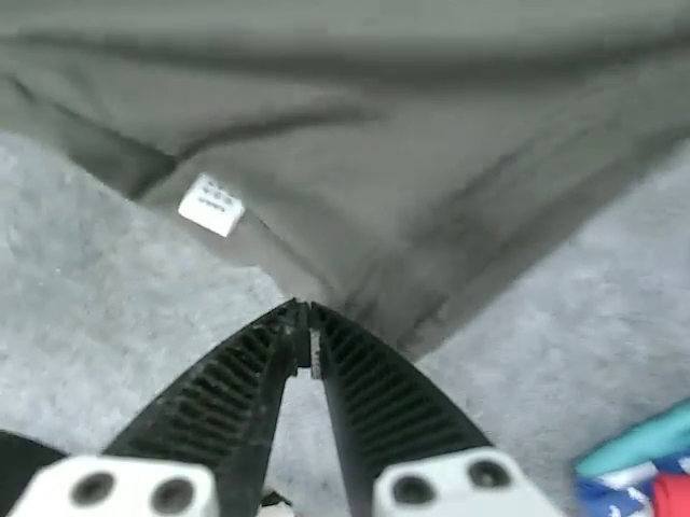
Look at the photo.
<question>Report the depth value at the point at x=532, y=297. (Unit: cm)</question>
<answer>19.4 cm</answer>
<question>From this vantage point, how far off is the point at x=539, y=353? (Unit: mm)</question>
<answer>210 mm</answer>
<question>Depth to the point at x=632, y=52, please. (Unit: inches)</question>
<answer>5.4 in</answer>
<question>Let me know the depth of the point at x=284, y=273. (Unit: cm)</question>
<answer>18.6 cm</answer>
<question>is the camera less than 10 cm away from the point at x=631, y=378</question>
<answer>no</answer>
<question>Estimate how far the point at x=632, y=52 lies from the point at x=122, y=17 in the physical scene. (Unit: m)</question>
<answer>0.144 m</answer>
